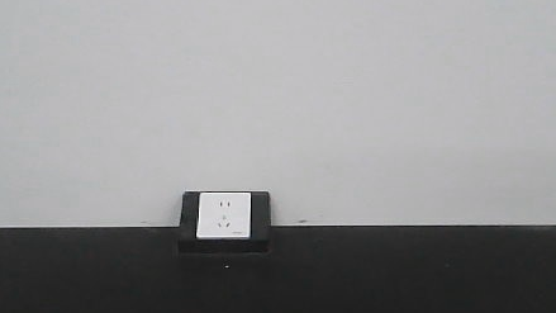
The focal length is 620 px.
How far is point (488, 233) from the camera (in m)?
1.09
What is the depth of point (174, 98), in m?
0.99
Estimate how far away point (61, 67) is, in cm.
98.1
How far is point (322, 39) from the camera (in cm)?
96.2
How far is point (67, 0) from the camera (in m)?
0.94
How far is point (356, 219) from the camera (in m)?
1.09
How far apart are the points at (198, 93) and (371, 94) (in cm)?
27.8
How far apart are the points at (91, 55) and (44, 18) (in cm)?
8.4
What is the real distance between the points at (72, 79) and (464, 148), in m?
0.65
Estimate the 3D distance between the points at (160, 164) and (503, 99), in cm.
57.4
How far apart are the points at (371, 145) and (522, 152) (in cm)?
25.6
